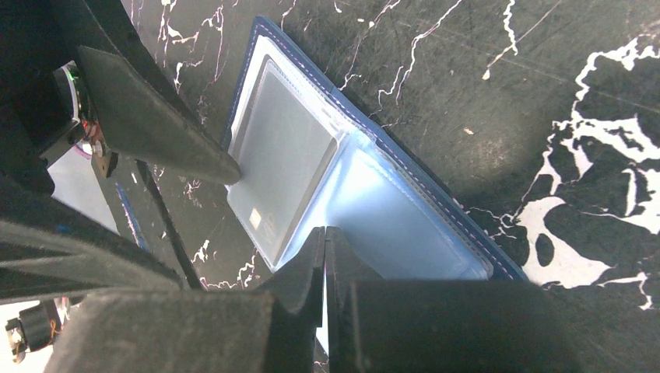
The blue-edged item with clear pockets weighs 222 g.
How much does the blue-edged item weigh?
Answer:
222 g
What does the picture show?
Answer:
A close-up from a gripper's camera shows a blue-edged, wallet-like item with clear pockets lying on a dark surface with white veins.
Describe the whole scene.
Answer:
A flat item with stitched dark blue edges and clear plastic pockets lies on a dark, marble-patterned surface with white veins. Black gripper parts reach in from the left and along the bottom of the view. Part of another dark mechanism is visible at the far left.
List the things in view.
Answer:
Black gripper fingers, blue-edged item with clear pockets, dark white-veined surface
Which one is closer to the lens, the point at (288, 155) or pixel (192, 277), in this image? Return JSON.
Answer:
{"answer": "point at (288, 155)"}
